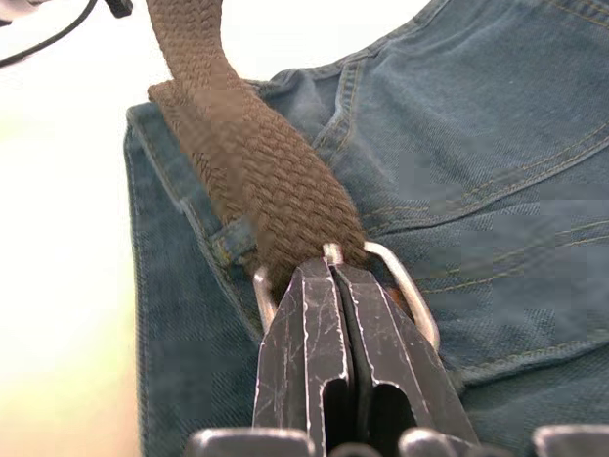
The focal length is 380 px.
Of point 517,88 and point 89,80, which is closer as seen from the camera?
point 517,88

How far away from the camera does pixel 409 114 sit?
20.0cm

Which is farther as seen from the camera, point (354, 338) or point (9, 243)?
point (9, 243)

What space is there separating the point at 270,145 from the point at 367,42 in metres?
0.20

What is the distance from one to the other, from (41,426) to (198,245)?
2.73 inches

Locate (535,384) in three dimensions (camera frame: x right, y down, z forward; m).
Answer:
(0.061, 0.041, 0.099)

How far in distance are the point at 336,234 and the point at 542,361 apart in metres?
0.07

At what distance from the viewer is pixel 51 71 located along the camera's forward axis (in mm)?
264

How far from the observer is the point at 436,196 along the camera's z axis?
157 mm

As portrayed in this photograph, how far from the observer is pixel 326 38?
29.0cm

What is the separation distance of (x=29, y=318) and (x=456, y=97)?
0.716 ft

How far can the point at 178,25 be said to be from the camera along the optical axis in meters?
0.17

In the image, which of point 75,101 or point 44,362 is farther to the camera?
point 75,101

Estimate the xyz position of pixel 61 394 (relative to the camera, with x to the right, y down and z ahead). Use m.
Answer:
(-0.073, 0.050, 0.113)

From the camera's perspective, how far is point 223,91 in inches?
5.73

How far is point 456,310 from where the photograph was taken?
11.6 centimetres

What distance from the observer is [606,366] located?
10.0 centimetres

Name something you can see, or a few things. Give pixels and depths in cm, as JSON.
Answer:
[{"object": "buckle", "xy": [408, 296], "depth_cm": 10.4}]
